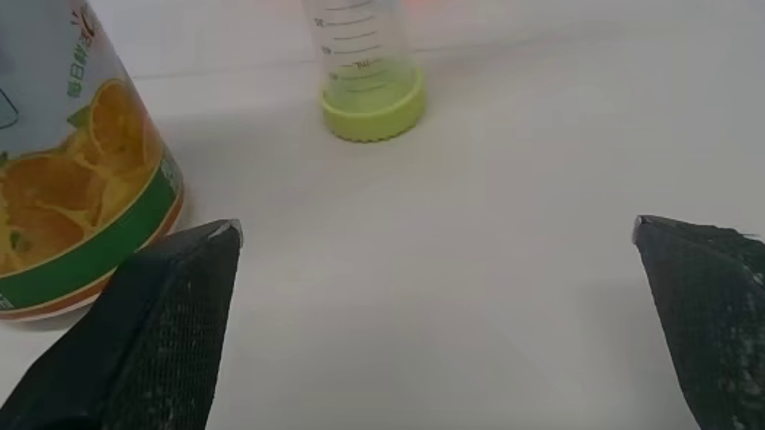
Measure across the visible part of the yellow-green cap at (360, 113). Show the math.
Actual size ~ 3.5 cm
Edges: (326, 122), (425, 99)
Apparent size = sqrt((425 - 326)**2 + (122 - 99)**2) = 102 px
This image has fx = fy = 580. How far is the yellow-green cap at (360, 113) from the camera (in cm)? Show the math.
Distance = focal length * actual size / apparent size = 580 * 3.5 / 102 = 19.9 cm
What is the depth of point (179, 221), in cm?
17.9
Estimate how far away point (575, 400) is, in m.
0.114
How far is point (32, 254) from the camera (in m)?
0.133
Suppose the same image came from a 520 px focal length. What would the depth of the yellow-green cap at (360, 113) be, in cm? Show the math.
Distance = focal length * actual size / apparent size = 520 * 3.5 / 102 = 17.8 cm
